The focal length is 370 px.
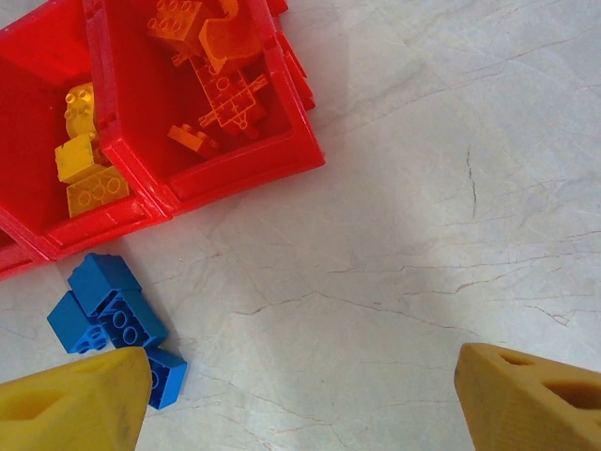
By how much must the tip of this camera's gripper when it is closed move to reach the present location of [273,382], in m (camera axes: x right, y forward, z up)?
(-0.017, 0.164, -0.074)

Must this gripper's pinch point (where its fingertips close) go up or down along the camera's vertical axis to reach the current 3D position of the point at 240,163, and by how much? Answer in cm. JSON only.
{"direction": "up", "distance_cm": 7.4}

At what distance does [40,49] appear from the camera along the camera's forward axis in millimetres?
301

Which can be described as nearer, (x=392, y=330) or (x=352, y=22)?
(x=392, y=330)

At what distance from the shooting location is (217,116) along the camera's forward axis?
10.38 inches

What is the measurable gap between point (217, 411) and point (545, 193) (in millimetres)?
262

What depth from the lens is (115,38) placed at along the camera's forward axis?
0.798 feet

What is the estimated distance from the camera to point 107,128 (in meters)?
0.23

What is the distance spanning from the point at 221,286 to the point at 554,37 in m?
0.28

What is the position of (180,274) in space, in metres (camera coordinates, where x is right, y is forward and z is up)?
(-0.092, 0.295, -0.038)

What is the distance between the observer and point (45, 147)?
1.021ft

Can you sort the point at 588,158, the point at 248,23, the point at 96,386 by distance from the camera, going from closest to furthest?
the point at 96,386
the point at 588,158
the point at 248,23

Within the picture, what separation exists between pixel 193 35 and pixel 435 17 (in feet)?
0.56

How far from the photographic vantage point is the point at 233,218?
28.5cm

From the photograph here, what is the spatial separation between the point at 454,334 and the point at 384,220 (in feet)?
0.27

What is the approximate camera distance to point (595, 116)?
0.21 m

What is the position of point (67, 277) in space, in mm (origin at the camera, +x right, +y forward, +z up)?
(-211, 338, -47)

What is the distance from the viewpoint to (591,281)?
0.666 ft

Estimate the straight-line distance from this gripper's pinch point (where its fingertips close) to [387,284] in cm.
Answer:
15.8

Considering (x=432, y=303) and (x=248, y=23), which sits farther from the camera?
(x=248, y=23)

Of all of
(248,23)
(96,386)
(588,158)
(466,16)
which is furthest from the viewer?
(248,23)

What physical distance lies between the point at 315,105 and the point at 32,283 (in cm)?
31.5

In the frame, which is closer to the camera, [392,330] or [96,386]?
[96,386]

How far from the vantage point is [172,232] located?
0.994 feet

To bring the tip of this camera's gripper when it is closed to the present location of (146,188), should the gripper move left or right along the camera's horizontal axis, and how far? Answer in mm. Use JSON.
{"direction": "left", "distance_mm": 100}

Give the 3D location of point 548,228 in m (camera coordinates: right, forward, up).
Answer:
(0.148, 0.213, -0.001)

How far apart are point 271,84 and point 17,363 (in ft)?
1.14
